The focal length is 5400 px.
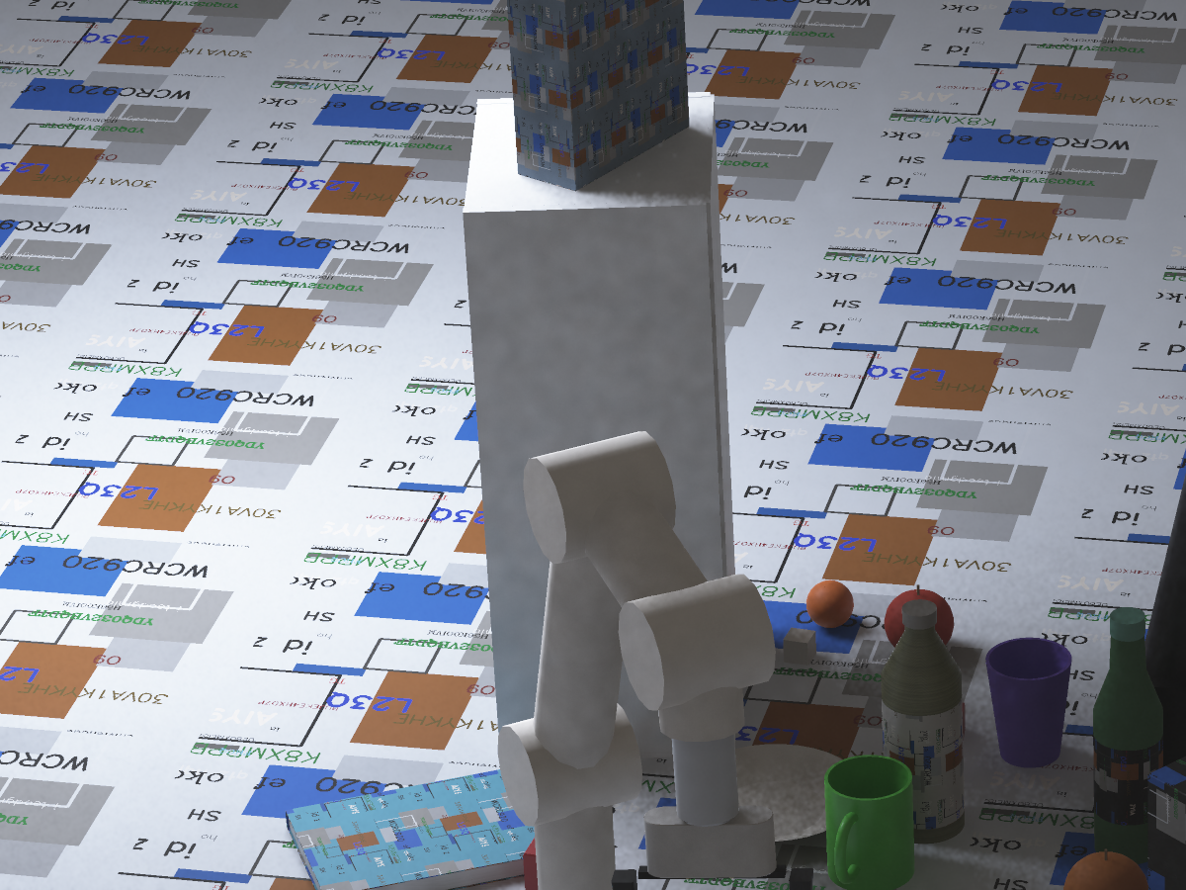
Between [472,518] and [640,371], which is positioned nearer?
[640,371]

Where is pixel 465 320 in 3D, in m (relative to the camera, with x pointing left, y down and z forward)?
(0.134, -0.131, 5.700)

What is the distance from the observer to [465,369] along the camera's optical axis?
559.9cm

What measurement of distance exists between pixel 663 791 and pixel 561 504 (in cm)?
64.8

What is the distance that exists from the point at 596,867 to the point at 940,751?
0.348 meters

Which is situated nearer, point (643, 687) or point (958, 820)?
point (643, 687)

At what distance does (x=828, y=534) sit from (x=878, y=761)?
1.924 feet

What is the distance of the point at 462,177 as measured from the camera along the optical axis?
19.756 ft

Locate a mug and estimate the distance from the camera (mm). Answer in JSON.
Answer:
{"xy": [870, 823], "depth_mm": 4633}

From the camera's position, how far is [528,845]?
4728 mm

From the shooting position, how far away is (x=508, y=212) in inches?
182.61

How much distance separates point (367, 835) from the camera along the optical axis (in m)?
4.758

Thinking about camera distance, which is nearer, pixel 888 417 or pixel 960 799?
pixel 960 799

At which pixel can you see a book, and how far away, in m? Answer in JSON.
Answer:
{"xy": [413, 837], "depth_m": 4.751}

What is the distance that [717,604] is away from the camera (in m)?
4.171

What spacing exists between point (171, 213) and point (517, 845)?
1.443 metres

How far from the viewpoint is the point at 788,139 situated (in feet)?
19.903

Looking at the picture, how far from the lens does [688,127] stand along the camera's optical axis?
15.667 ft

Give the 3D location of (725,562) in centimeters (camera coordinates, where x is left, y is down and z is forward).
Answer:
(-11.8, 10.4, 479.6)
